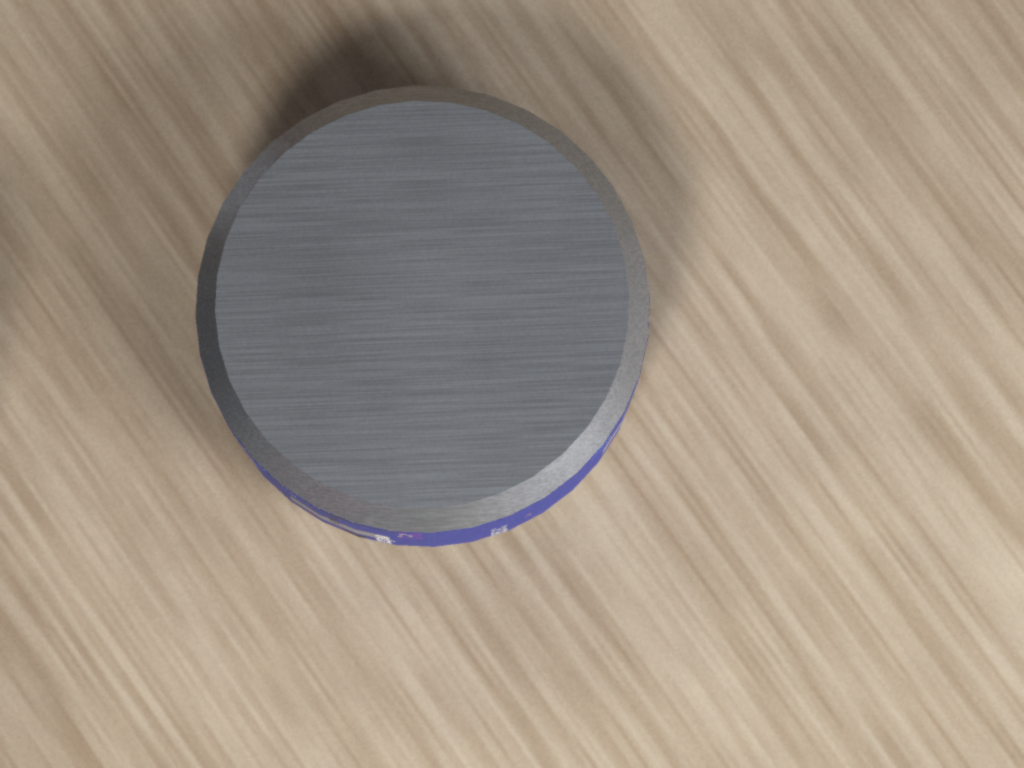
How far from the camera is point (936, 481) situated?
581 millimetres

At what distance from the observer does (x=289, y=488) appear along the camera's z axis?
54.8cm

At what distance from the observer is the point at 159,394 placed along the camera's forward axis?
0.582 metres

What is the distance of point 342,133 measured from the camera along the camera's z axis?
55.5 cm

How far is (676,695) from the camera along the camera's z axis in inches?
22.61

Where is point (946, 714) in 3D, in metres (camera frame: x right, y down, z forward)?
(0.084, 0.064, 0.574)

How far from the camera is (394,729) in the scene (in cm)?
57.3

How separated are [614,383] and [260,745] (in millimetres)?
100

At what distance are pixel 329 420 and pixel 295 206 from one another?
4.1 centimetres

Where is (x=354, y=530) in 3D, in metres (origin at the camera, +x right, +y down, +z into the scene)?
(-0.030, 0.028, 0.563)

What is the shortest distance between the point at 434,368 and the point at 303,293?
2.8cm

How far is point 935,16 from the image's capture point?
595 mm

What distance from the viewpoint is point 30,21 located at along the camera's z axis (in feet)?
1.948

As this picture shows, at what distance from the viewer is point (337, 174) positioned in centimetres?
55.4

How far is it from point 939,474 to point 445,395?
0.103 metres

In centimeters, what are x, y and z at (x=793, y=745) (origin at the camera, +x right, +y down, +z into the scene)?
(5.4, 7.0, 57.3)

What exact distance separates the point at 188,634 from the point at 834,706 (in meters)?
0.126

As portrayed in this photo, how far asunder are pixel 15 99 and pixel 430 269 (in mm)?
100
